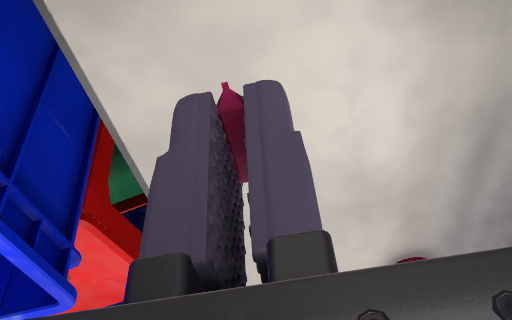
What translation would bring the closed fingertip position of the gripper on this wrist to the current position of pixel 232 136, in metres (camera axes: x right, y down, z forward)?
(-0.003, 0.000, -0.007)

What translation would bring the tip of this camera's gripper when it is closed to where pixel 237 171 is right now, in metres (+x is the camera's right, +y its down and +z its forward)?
(-0.002, 0.010, 0.004)

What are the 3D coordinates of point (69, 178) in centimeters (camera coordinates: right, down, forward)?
(-20.6, 2.0, 49.7)

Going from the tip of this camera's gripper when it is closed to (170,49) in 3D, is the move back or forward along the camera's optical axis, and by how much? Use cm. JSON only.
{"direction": "forward", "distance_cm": 8.2}

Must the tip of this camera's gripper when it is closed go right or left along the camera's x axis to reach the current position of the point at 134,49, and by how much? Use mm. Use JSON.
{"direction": "left", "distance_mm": 53}

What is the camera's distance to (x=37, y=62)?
1.616ft

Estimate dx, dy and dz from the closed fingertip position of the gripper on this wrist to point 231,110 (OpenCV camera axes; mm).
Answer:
(-2, -7, -13)

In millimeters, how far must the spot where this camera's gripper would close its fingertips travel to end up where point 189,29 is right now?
97

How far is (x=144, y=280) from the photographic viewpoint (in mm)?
78

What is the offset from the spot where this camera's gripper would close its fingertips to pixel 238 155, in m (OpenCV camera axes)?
(-0.001, 0.005, -0.001)

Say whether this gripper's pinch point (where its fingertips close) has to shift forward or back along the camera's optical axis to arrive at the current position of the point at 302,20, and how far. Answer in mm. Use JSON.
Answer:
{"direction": "forward", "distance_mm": 78}

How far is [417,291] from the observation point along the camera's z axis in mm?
62

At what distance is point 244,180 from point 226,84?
0.03 m

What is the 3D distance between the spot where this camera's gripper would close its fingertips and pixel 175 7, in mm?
97

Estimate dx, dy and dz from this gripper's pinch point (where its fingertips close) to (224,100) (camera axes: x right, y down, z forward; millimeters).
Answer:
(-4, -9, -14)

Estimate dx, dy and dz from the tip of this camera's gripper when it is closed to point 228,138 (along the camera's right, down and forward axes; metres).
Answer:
(-0.004, 0.000, -0.006)

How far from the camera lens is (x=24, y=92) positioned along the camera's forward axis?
453mm

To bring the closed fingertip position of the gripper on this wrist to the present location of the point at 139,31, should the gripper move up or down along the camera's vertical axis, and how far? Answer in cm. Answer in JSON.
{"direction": "up", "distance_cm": 5.3}
